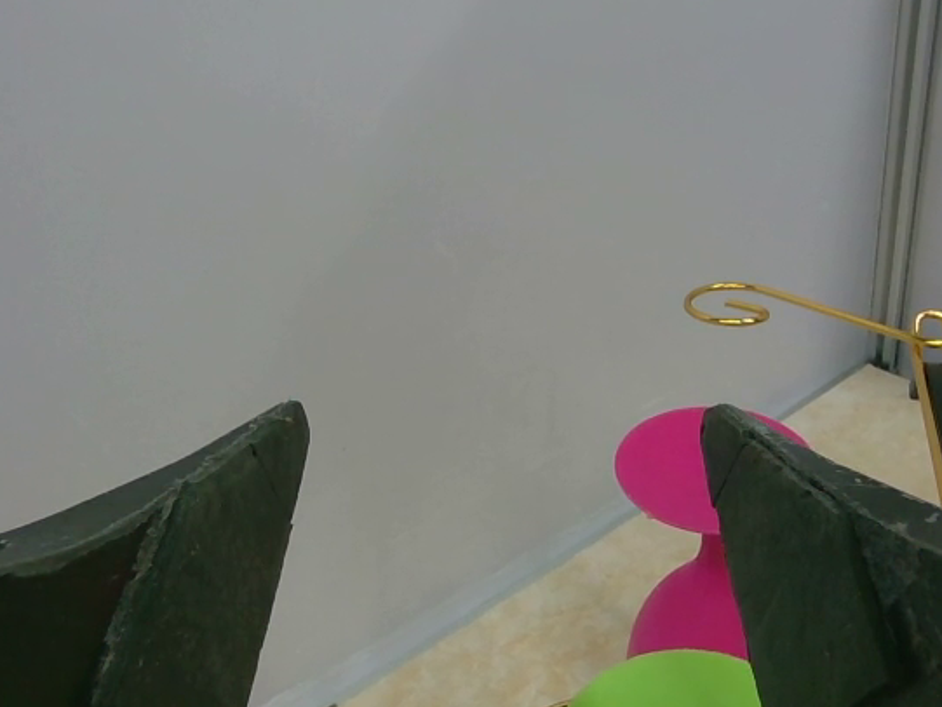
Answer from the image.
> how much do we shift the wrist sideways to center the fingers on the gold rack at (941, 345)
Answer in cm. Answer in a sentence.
I need to move sideways to line up with the gold rack at (941, 345), and the move is 21.7 centimeters to the right.
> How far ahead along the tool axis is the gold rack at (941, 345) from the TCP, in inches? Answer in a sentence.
Moving straight along its axis, the tool tip reaches the level of the gold rack at (941, 345) after 5.2 inches.
